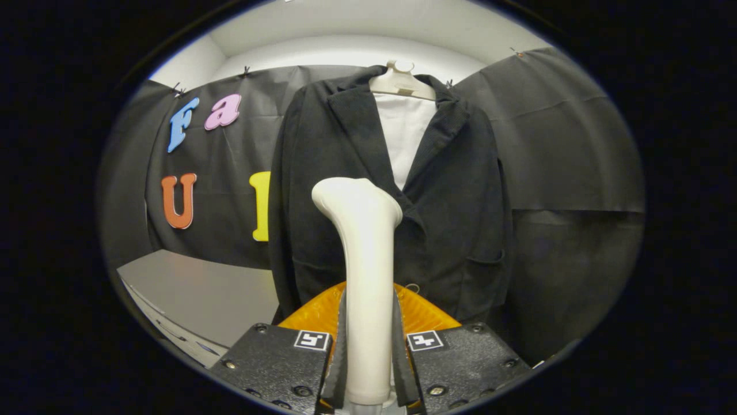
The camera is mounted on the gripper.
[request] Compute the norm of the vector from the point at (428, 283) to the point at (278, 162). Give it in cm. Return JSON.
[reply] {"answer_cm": 30.9}
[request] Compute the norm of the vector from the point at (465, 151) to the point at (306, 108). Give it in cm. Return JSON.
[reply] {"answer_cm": 26.9}
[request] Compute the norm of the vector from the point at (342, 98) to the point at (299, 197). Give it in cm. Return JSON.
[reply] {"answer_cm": 18.7}
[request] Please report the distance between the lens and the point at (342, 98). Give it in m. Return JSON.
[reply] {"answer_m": 0.235}
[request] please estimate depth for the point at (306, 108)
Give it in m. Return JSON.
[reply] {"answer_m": 0.245}
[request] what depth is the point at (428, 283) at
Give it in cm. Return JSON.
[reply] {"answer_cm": 23.0}
